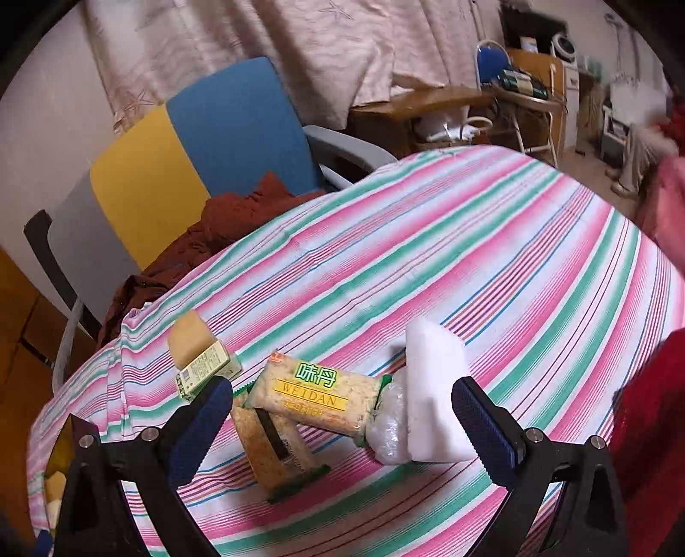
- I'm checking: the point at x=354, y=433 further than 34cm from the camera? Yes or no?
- No.
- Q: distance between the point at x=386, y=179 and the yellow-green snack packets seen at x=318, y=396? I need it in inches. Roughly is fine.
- It comes to 13in.
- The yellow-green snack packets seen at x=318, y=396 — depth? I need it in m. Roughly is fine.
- It's roughly 0.19m from the lens.
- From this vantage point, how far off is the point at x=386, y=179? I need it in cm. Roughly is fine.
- About 38cm from the camera.
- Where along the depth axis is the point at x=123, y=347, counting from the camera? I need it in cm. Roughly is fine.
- The camera is 30cm from the point at x=123, y=347.
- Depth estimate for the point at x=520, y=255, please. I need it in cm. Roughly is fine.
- Looks like 24cm.
